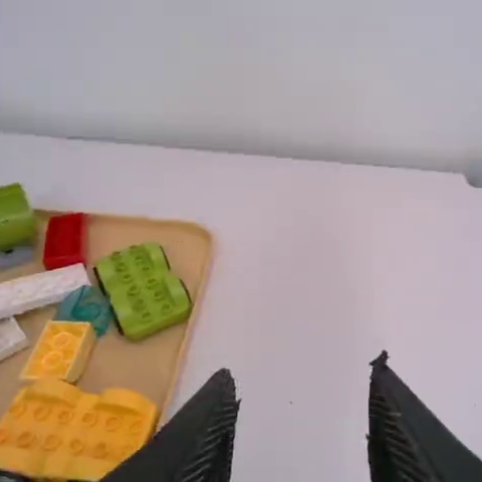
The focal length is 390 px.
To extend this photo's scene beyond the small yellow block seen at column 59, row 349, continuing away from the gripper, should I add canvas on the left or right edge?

left

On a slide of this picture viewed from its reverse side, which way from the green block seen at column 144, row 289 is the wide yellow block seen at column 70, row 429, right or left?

right

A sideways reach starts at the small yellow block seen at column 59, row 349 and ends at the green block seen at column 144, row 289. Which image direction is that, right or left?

right

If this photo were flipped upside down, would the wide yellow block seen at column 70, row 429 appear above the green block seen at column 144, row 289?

yes

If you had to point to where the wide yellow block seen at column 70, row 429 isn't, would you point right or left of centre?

right

